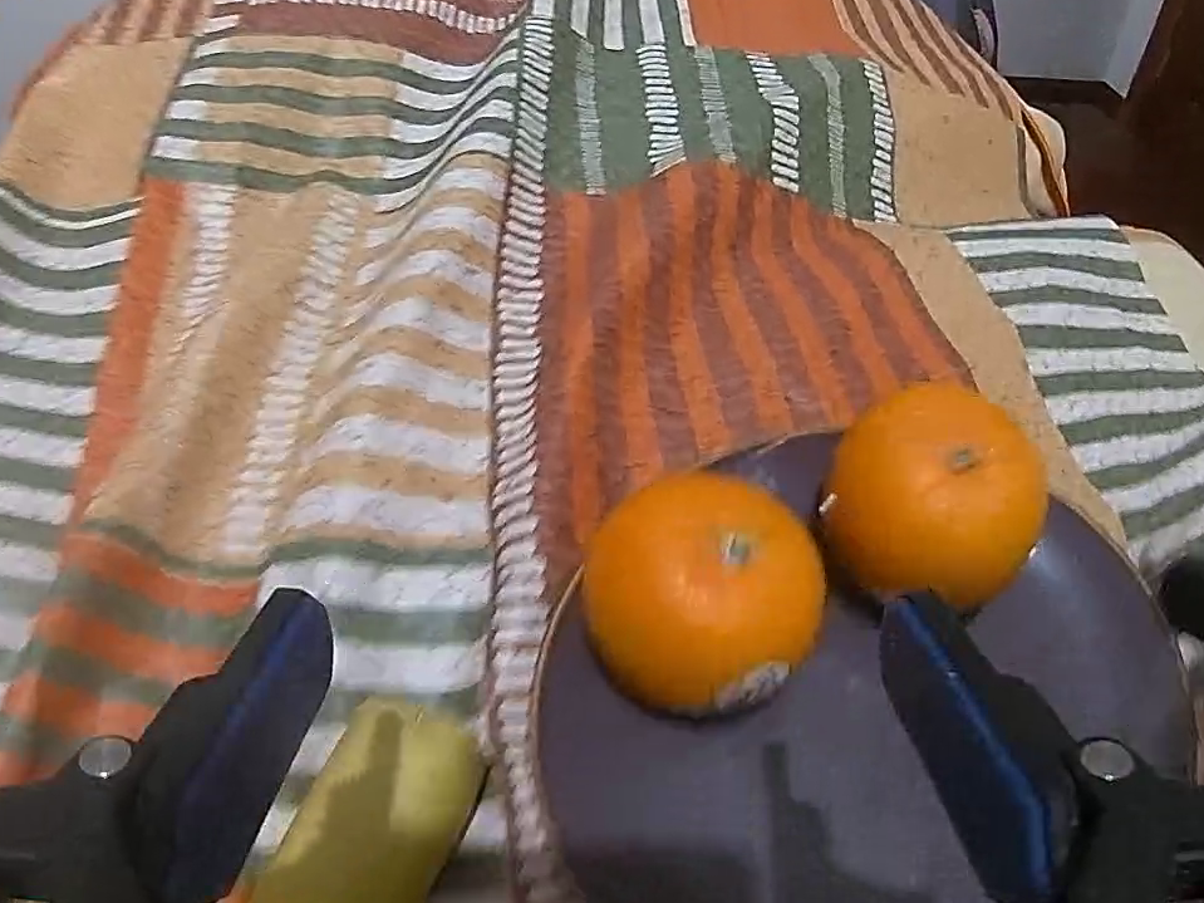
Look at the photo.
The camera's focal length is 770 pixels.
Operator: Give your best guess for how wide the stickered orange is. Measure in cm. Tell me briefly.
Robot: My estimate is 6.3 centimeters.
Operator: Could you estimate how far the dark purple plate is from the camera (cm)? Tell me briefly.
Robot: Close to 17.0 centimeters.
Operator: what's the real distance the yellow-green fruit @ (344,887) to the dark purple plate @ (859,849)
Measure in cm. Tell me briefly.
Robot: It's about 13.0 centimeters.
